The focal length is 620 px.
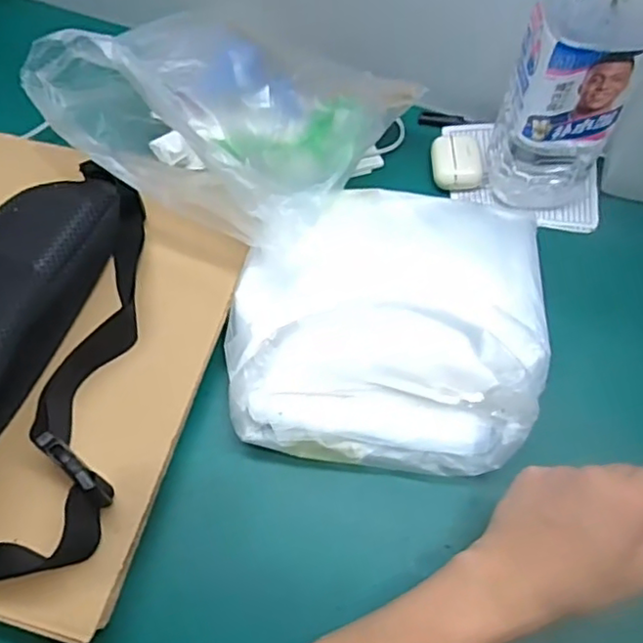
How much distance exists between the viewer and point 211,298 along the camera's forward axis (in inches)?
19.28

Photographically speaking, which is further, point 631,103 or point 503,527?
point 631,103

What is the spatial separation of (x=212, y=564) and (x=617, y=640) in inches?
10.77

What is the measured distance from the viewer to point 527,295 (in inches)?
18.72

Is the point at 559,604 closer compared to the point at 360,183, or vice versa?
the point at 559,604

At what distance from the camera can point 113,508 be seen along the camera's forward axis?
1.324ft

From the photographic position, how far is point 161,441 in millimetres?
429

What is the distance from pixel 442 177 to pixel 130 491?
0.381 meters

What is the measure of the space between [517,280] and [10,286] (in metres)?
0.368

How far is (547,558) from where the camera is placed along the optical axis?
0.333m

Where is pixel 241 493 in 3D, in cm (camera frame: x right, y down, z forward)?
(-5.8, 12.5, 43.5)

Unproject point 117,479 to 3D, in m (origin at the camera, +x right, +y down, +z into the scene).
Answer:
(-0.140, 0.109, 0.413)

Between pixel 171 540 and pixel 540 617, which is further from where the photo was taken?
pixel 171 540

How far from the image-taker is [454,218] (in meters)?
0.542

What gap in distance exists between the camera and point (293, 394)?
0.461 meters

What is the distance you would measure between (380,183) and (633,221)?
241 millimetres

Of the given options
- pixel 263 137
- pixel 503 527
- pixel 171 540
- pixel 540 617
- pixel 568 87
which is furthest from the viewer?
pixel 263 137

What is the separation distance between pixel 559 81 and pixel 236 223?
25.0 centimetres

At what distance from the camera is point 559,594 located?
32.6 cm

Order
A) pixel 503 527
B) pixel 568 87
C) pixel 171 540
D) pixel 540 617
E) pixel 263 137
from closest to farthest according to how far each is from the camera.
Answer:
pixel 540 617 < pixel 503 527 < pixel 171 540 < pixel 568 87 < pixel 263 137

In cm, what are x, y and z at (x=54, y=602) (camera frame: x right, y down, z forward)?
(-16.9, 17.8, 37.3)

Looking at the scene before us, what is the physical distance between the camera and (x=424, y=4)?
56.3cm

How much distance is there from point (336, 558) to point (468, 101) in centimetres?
44.0
